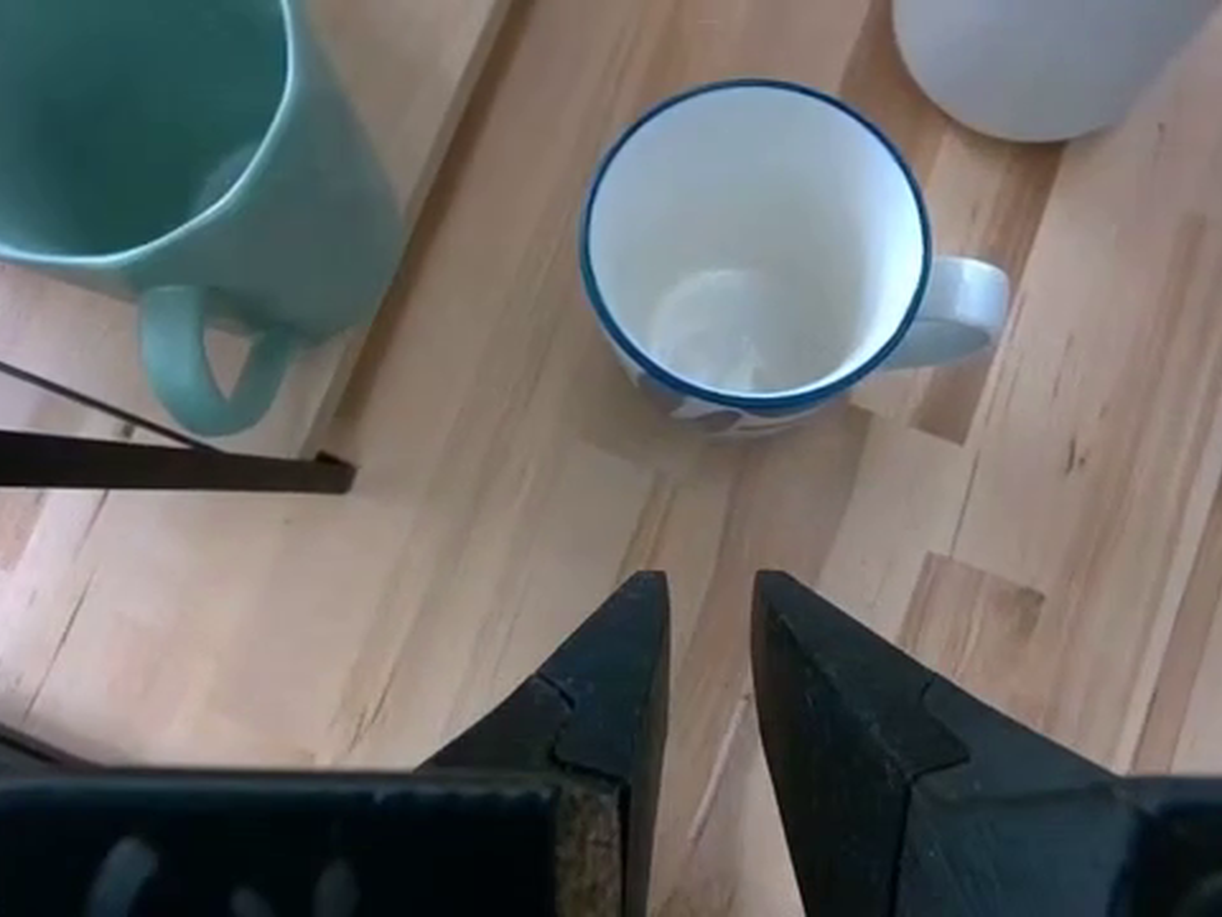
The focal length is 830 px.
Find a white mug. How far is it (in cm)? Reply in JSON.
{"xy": [770, 289], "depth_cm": 30.5}
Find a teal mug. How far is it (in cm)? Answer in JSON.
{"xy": [136, 149], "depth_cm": 23.1}
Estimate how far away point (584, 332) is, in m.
0.306
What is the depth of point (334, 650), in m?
0.297
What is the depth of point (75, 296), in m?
0.272
